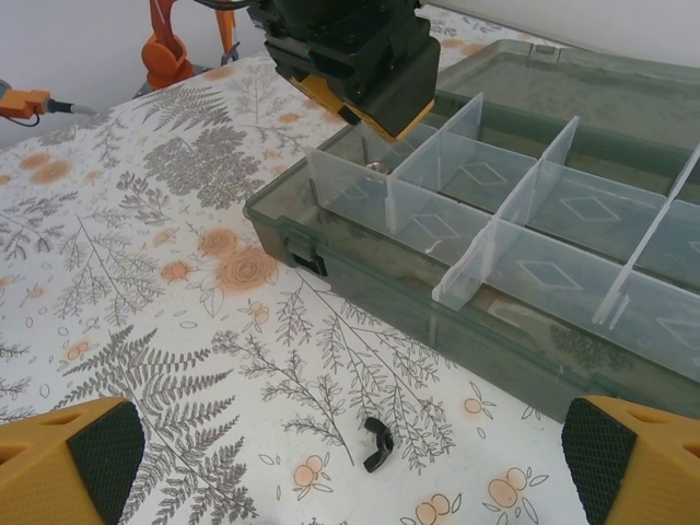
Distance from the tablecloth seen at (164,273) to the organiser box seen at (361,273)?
16.7 cm.
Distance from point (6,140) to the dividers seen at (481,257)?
62.3 cm.
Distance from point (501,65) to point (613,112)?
13.5 cm.
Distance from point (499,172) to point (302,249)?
14.4 cm.
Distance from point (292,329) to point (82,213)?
25.0 cm.
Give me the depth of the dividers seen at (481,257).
25.3 cm.
